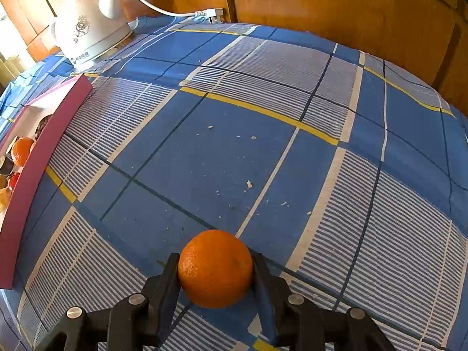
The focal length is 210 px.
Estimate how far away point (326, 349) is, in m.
0.095
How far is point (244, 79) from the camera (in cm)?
19.3
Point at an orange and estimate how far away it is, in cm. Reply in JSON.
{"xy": [215, 265], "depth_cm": 9.6}
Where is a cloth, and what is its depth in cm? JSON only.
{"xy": [299, 144], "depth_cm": 15.3}
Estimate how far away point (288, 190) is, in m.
0.140
